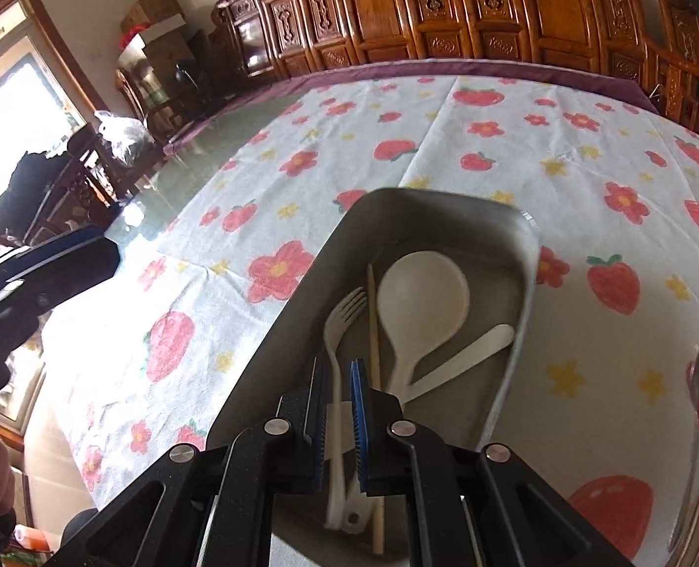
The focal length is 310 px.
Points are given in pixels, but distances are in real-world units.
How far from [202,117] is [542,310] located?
171.3 centimetres

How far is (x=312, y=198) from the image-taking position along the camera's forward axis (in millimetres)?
318

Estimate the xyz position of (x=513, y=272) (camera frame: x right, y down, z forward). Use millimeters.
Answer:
(112, -9, 188)

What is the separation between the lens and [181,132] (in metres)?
1.24

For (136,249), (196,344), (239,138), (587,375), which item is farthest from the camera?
(239,138)

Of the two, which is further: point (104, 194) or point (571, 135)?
point (104, 194)

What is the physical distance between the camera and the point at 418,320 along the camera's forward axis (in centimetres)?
17.4

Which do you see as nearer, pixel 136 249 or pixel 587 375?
pixel 587 375

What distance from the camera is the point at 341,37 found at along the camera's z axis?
0.99 meters

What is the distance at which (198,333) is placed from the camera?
0.25m

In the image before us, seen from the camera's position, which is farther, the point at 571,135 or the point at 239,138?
the point at 239,138

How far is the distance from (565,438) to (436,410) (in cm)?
8.1

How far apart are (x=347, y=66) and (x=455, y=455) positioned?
4.595ft

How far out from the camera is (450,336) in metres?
0.18

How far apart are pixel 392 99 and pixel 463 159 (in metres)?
0.23

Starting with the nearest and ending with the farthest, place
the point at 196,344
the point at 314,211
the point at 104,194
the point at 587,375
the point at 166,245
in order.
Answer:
1. the point at 587,375
2. the point at 196,344
3. the point at 314,211
4. the point at 166,245
5. the point at 104,194

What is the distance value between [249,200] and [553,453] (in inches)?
15.38

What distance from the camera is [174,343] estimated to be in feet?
0.84

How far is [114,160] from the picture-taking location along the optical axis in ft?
3.39

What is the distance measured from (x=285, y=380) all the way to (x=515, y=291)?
0.522 feet

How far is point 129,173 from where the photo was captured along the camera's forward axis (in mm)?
1250

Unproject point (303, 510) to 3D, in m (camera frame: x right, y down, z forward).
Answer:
(-0.026, 0.134, 0.142)

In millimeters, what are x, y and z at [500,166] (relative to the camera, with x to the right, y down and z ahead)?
(151, -118, 262)
